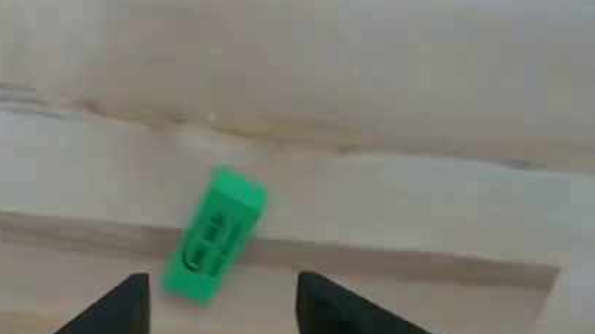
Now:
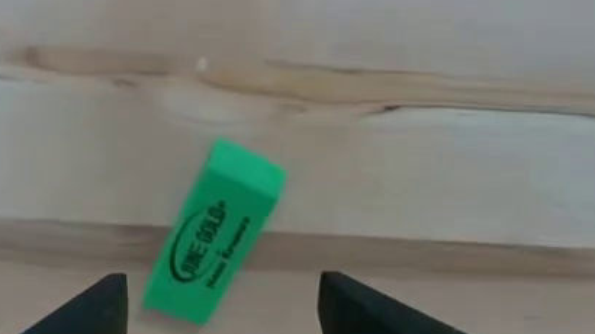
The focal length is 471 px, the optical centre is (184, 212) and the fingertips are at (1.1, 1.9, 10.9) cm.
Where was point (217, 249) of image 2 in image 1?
[217, 247]
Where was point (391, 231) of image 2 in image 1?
[351, 240]
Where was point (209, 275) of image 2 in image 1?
[211, 266]
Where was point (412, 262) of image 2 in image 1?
[369, 264]
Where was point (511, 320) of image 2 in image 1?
[450, 314]
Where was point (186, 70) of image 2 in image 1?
[200, 119]
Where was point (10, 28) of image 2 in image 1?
[80, 85]
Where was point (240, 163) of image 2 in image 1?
[236, 185]
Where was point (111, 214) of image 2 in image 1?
[141, 218]
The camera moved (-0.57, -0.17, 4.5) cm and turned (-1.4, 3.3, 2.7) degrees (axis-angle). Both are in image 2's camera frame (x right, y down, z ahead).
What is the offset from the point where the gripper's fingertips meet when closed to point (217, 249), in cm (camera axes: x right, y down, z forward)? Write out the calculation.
Same point in image 1: (217, 247)
Lens distortion: small
Corrected for the turn = (217, 247) rotated by (1.4, -3.3, -2.7) degrees = (191, 234)
Parallax in x = 191 - 217 = -26 px
Pixels from centre = 191 - 184 = 7 px
Depth = (focal length · move right - pixels from centre · move ahead) / parallax = (471 · (-0.57) - 7 · 4.5) / (-26) = (-268.47 - 31.5) / (-26) = -299.97 / (-26) = 11.5 cm
Right of the camera = (x - centre x) · depth / focal length = (217 - 184) · 11.5 / 471 = 0.8 cm
Down from the camera = (y - centre y) · depth / focal length = (249 - 212) · 11.5 / 471 = 0.9 cm
Offset = (right, down, depth) - fingertips = (0.8, 0.9, 11.5) - (1.1, 1.9, 10.9) = (-0.3, -1.0, 0.6) cm
Is that point where the fingertips would close? maybe
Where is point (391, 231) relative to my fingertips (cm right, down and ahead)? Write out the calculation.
Same point in image 1: (351, 240)
Lens distortion: small
Corrected for the turn = (351, 240) rotated by (1.4, -3.3, -2.7) degrees = (322, 221)
Parallax in x = 322 - 391 = -69 px
Pixels from centre = 322 - 184 = 138 px
Depth = (focal length · move right - pixels from centre · move ahead) / parallax = (471 · (-0.57) - 138 · 4.5) / (-69) = (-268.47 - 621) / (-69) = -889.47 / (-69) = 12.9 cm
Right of the camera = (x - centre x) · depth / focal length = (391 - 184) · 12.9 / 471 = 5.7 cm
Down from the camera = (y - centre y) · depth / focal length = (231 - 212) · 12.9 / 471 = 0.5 cm
Offset = (right, down, depth) - fingertips = (5.7, 0.5, 12.9) - (1.1, 1.9, 10.9) = (4.6, -1.4, 2.0) cm
Is that point where the fingertips would close? no
